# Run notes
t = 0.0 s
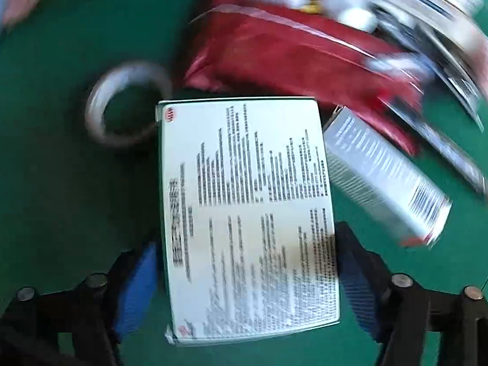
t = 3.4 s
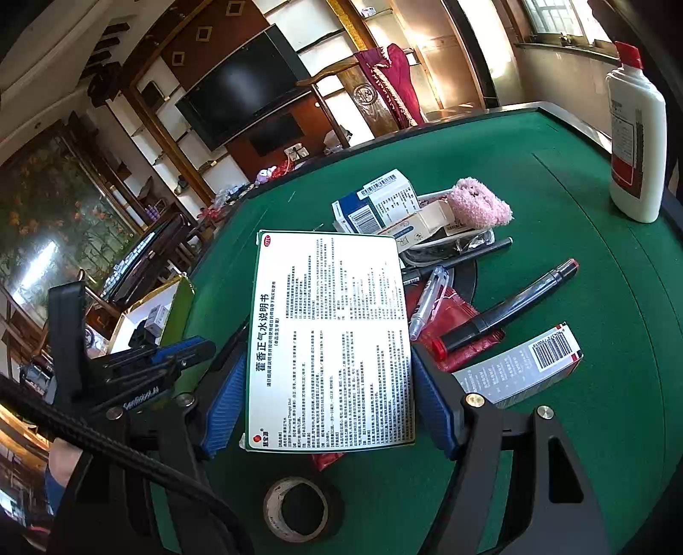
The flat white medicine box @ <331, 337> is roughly 68 mm across.
